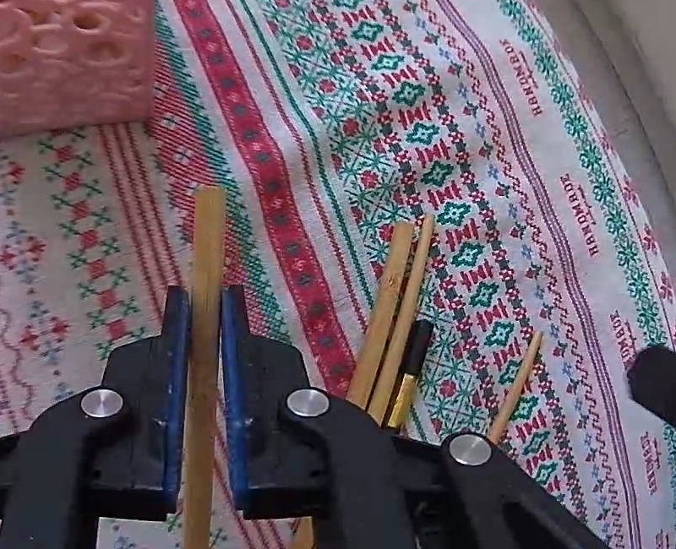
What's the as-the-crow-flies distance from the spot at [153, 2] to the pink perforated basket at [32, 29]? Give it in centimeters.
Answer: ~3.5 cm
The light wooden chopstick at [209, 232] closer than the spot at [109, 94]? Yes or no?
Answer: Yes
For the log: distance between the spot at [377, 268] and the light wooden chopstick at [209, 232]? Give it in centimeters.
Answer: ~8.4 cm
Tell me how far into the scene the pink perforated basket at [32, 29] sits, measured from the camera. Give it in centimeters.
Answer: ~10.9 cm
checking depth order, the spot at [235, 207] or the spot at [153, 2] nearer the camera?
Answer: The spot at [153, 2]
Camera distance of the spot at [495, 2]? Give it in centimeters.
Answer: ~23.4 cm
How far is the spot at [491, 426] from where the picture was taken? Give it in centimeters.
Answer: ~19.7 cm
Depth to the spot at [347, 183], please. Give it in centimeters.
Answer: ~19.2 cm
